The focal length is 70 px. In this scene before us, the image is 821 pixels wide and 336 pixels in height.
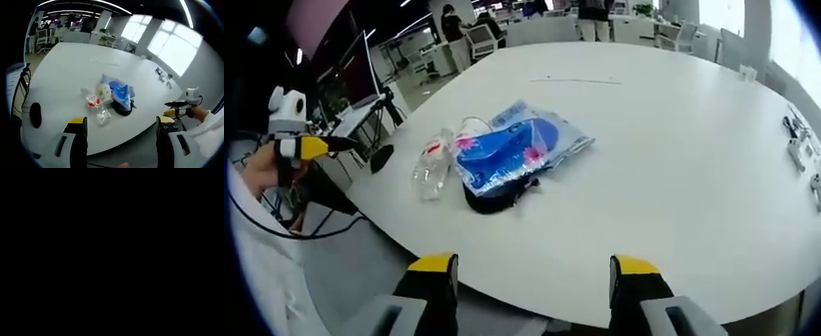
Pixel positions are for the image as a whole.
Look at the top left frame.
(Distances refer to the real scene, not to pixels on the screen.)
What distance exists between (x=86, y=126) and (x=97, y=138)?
0.178 m

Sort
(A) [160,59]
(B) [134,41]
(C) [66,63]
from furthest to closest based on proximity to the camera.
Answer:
(B) [134,41]
(A) [160,59]
(C) [66,63]

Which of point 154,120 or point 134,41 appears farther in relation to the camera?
point 134,41

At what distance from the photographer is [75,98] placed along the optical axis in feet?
0.935

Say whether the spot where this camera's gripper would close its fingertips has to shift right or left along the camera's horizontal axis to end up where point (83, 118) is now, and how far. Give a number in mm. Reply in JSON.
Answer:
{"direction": "left", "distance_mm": 52}

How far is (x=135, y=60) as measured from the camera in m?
1.113

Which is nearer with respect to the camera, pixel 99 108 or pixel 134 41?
pixel 99 108

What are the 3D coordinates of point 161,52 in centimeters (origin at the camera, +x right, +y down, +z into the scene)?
(153.0, -121.2, 220.5)

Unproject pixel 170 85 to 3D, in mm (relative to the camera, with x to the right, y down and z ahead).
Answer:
(798, -16, 965)

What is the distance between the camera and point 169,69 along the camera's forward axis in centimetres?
206.5

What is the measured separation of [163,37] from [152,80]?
8.156 feet

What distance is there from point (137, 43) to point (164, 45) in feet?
4.182

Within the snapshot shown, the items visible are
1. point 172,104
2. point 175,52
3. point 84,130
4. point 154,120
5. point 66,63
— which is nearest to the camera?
point 84,130

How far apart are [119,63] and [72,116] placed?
2.163 ft

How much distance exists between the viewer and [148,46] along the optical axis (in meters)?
2.546

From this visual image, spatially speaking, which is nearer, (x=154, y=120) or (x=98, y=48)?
(x=154, y=120)

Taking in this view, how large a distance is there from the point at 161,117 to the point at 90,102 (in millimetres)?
233

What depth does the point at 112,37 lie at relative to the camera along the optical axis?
2817 mm

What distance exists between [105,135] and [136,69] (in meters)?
0.725

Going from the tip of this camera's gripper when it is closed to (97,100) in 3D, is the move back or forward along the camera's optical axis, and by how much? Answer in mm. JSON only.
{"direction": "forward", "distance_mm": 145}

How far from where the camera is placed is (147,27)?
2347mm

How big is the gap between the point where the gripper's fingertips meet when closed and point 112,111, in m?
0.210

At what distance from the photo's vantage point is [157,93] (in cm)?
61.6

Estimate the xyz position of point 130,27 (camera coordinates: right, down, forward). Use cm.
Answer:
(59.0, -330.1, 321.7)

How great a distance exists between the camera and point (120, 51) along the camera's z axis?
1.180 metres

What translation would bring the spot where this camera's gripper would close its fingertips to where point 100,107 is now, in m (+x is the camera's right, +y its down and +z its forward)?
(-0.068, 0.028, 0.139)

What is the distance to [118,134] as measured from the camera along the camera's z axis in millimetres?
249
